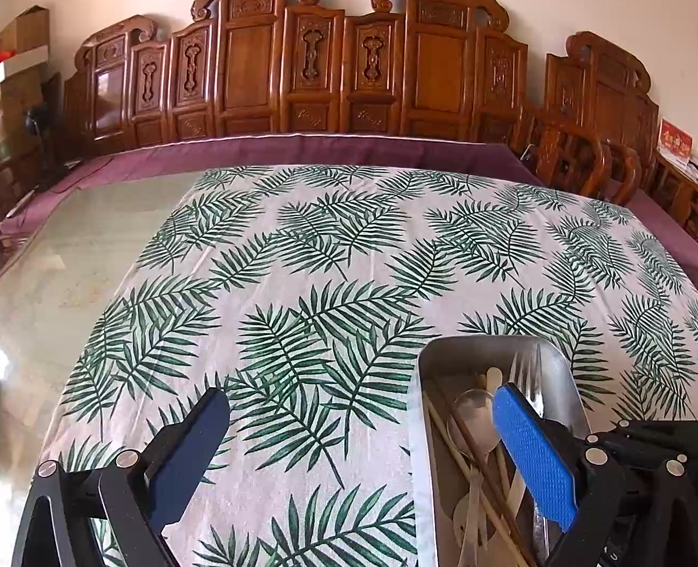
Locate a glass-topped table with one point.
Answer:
(69, 280)

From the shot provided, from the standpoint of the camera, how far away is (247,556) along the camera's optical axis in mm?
150

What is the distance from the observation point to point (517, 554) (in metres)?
0.139

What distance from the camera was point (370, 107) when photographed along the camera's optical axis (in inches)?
42.18

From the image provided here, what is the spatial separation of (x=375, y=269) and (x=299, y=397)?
171 millimetres

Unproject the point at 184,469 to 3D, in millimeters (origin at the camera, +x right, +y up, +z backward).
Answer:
(-49, -53, -76)

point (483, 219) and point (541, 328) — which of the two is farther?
point (483, 219)

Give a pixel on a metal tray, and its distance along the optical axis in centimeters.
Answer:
(469,344), 23.0 centimeters

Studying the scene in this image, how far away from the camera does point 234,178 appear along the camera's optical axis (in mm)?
540

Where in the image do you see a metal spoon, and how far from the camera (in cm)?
(474, 408), 22.4 cm

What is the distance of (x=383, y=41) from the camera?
94.8 cm

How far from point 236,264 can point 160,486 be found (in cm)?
32.0

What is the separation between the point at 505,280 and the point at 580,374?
0.143 metres

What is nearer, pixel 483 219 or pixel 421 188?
pixel 483 219

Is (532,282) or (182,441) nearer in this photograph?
(182,441)

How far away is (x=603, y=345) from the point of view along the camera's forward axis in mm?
280

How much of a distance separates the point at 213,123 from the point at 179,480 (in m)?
1.334

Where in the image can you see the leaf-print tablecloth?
[335,254]

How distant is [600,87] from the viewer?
90.4 cm

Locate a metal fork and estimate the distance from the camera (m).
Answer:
(522, 366), 0.237 m

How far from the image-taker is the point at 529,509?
16.6 cm

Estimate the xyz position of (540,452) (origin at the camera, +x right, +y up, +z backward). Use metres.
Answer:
(0.055, -0.048, -0.073)
